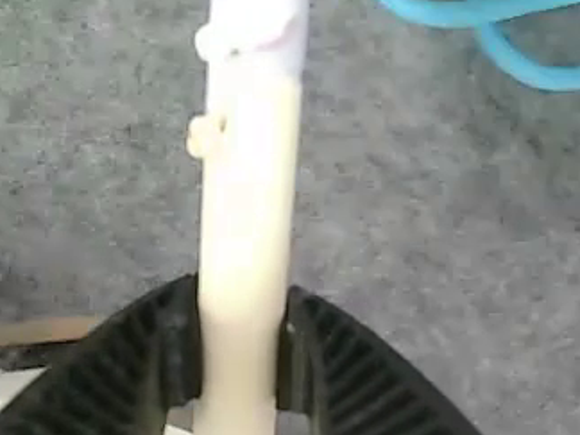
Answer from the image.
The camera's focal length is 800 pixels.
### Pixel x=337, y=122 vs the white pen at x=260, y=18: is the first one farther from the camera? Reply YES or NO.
YES

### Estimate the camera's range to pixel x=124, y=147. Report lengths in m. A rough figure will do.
~0.21 meters

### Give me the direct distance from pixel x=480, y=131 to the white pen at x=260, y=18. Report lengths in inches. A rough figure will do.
~5 inches

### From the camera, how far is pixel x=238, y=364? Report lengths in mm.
~127 millimeters

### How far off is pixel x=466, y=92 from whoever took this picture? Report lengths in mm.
~208 millimeters

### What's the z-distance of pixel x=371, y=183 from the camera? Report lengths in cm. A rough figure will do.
~22 centimeters

